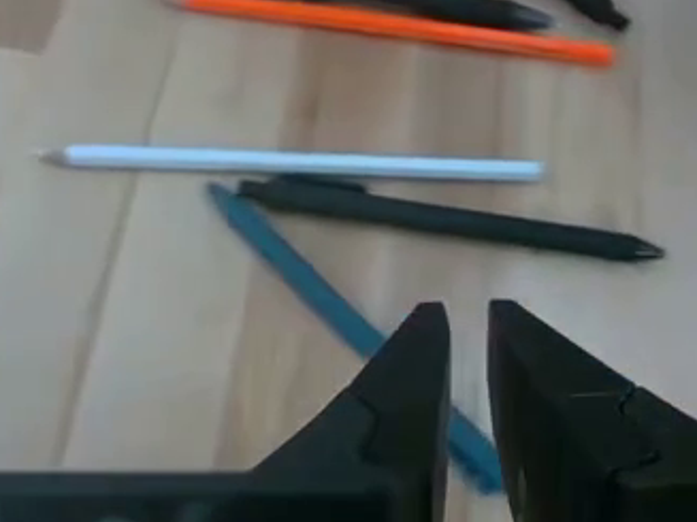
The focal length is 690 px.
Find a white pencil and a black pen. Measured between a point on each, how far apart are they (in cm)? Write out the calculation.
White pencil: pixel (84, 156), depth: about 23.0 cm
Black pen: pixel (325, 199), depth: about 23.2 cm
Gap across the image: about 8.2 cm
Depth gap = 23.2 - 23.0 = 0.2 cm
Total distance = sqrt(gap across the image^2 + depth gap^2) = sqrt(8.2^2 + 0.2^2) = 8.2 cm
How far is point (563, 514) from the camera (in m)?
0.073
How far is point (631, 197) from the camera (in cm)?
25.1
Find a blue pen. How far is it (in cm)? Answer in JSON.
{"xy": [472, 446], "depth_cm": 21.2}
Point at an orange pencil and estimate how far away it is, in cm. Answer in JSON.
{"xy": [329, 18], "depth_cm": 25.8}
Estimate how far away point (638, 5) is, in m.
0.280
